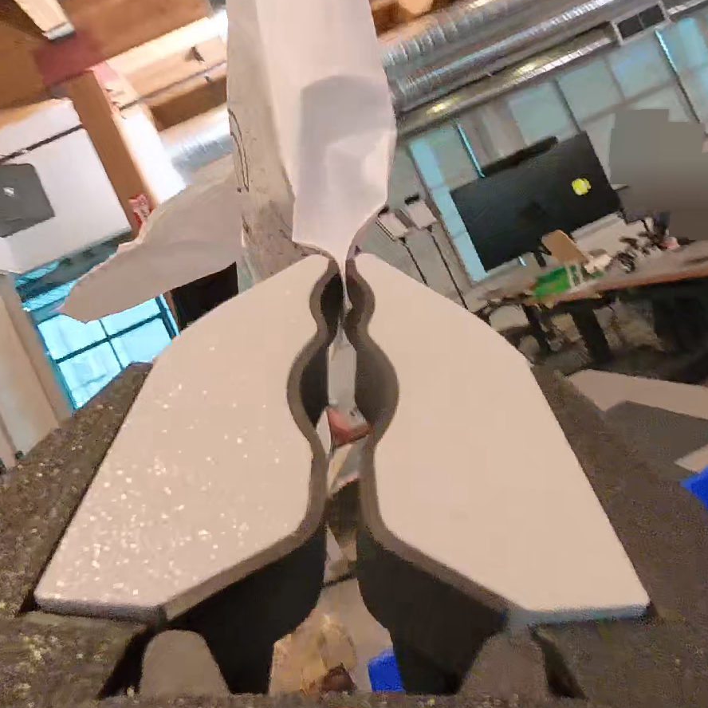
> How far into the scene is the white paper bag at [300, 57], counting from the camera (centimetres)? Digits only.
12.2
> I'd like to know which is nearer the camera: the spot at pixel [412, 542] or the spot at pixel [637, 365].
spot at pixel [412, 542]
> How far does the spot at pixel [381, 82] lie from the point of view of this shot (centimetres)? Digits only.
12.7
> Tell me the distance from the viewpoint to the spot at pixel [515, 555]. Give it in centimetres. Digits only.
7.1
> From the camera's point of view, which is nearer: the spot at pixel [35, 93] or the spot at pixel [291, 487]?
spot at pixel [291, 487]
> how far away is the white paper bag at [300, 57] from the spot at pixel [291, 487]
Give it in centimetres. Digits only.
8.7
> Estimate how far from the lens the spot at pixel [261, 400] is. Give it in centimetres. Digits only.
8.9
